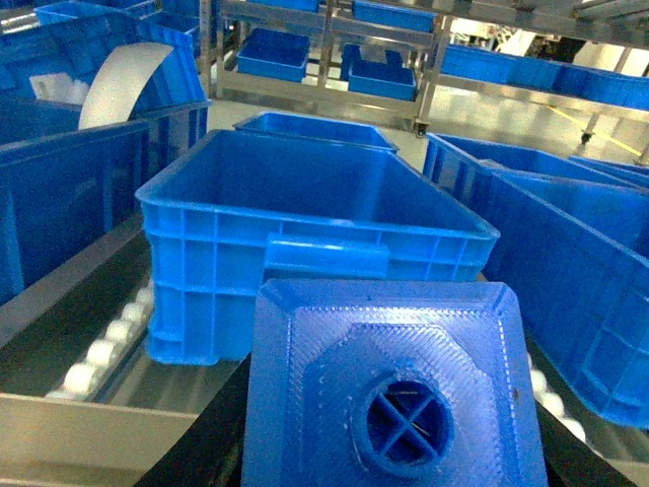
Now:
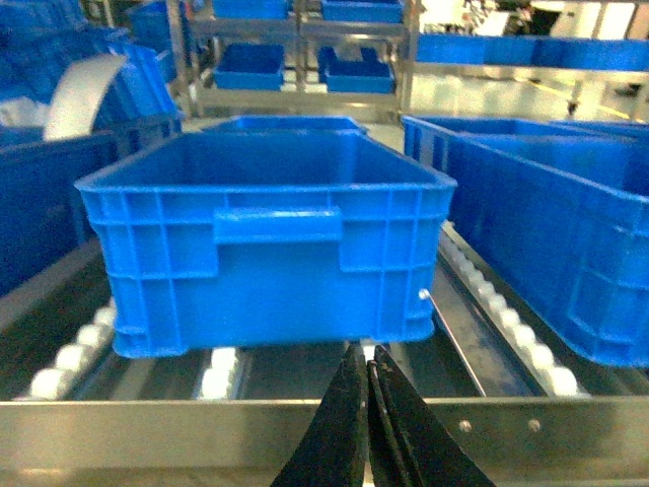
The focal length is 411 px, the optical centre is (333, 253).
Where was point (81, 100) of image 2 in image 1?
[123, 88]
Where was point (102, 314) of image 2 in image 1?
[131, 309]
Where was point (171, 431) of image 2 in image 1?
hidden
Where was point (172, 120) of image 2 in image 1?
[201, 108]
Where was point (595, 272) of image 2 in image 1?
[616, 334]
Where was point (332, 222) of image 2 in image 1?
[379, 261]
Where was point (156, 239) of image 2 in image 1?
[206, 255]
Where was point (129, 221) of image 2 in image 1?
[184, 236]
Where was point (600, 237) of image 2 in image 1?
[626, 303]
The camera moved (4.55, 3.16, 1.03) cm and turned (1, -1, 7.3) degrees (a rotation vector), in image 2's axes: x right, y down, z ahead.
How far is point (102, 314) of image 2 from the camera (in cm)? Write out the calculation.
In image 1: (131, 309)
Lens distortion: small
Corrected for the turn = (131, 309) rotated by (-1, 1, -7.3) degrees = (148, 340)
Shift in x = 148 - 102 = 46 px
Pixels from centre = 148 - 333 = -185 px
Depth = (focal length × move right - pixels from centre × move ahead) / shift = (411 × 4.55 - (-185) × 1.03) / 46 = (1870.05 - (-190.55)) / 46 = 2060.6 / 46 = 44.8 cm
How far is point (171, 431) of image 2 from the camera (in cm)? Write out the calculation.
In image 1: hidden, so can't triangulate
Depth ≈ 30.5 cm
